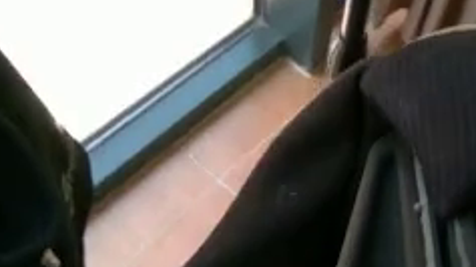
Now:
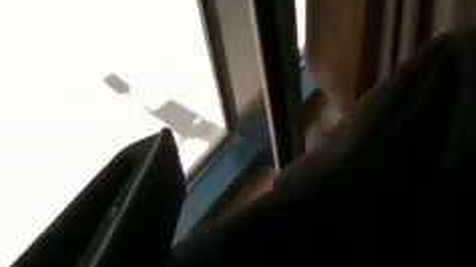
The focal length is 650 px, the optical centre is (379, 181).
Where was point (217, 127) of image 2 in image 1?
[242, 9]
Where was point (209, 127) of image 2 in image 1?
[234, 7]
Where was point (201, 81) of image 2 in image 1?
out of view
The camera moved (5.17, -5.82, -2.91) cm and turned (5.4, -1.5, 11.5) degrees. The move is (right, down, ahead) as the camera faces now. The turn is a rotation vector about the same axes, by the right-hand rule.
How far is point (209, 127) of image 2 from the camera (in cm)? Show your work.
Match in image 1: (234, 7)
Lens distortion: small
Corrected for the turn = (234, 7) rotated by (-5.4, 1.5, -11.5) degrees = (229, 101)
Shift in y = 101 - 127 = -26 px
Pixels from centre = 101 - 181 = -80 px
Depth = (focal length * move down - pixels from centre * move ahead) / shift = (650 * (-5.82) - (-80) * (-2.91)) / (-26) = (-3783 - 232.8) / (-26) = -4015.8 / (-26) = 154.5 cm
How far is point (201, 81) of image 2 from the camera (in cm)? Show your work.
Match in image 1: out of view, so can't triangulate
Estimated depth: about 140.9 cm
